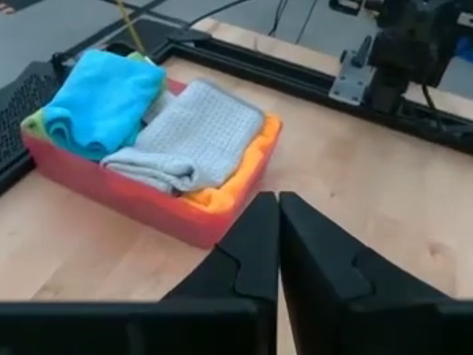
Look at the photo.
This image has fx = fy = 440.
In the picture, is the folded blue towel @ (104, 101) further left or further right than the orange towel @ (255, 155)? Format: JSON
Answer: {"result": "left"}
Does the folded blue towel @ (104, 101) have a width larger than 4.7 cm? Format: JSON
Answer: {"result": true}
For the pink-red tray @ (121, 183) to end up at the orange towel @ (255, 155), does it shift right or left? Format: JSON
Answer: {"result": "right"}
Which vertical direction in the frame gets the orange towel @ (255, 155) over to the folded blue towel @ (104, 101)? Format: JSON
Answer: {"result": "up"}
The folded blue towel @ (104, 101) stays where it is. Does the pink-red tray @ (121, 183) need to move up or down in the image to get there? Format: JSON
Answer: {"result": "up"}
